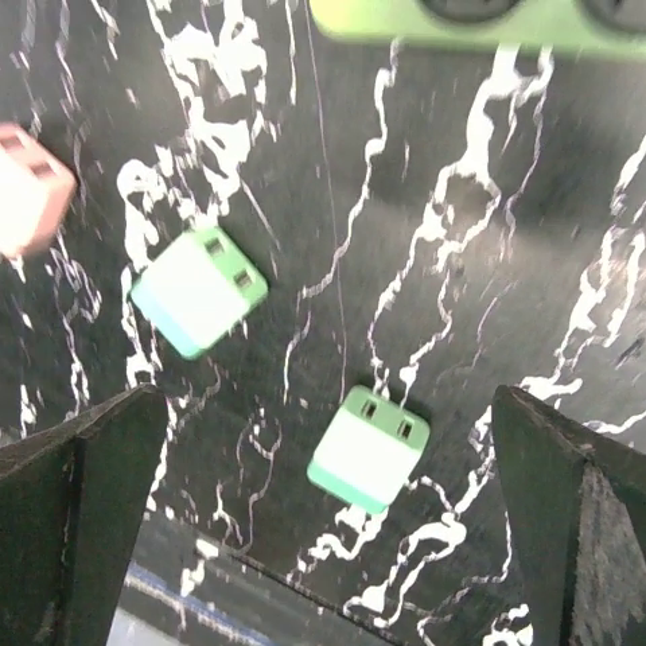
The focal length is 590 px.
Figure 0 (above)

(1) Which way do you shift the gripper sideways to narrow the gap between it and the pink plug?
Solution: Left.
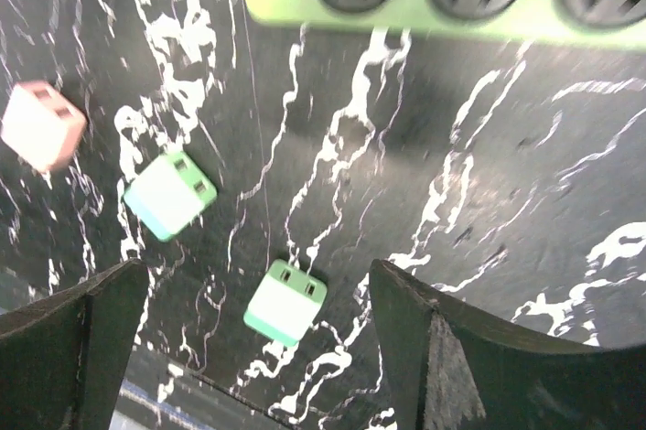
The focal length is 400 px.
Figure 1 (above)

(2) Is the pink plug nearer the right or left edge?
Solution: Left.
